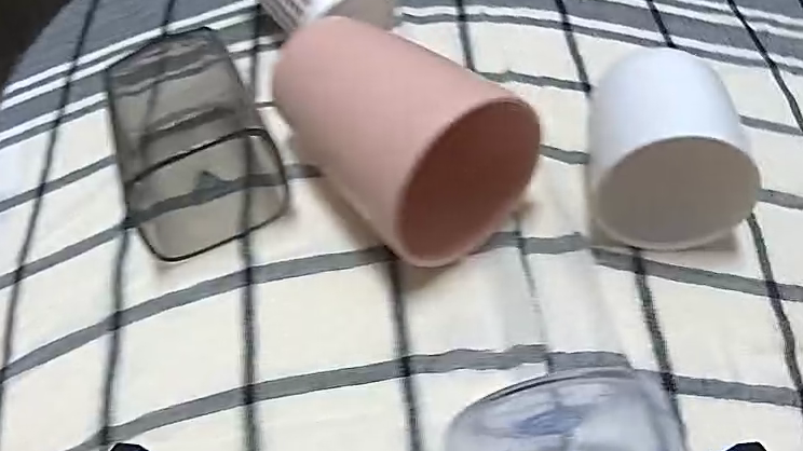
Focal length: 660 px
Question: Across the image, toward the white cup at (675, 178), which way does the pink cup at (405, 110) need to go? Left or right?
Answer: right

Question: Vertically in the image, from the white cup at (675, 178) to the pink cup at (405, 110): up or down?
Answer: up

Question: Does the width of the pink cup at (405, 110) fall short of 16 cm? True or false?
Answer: true

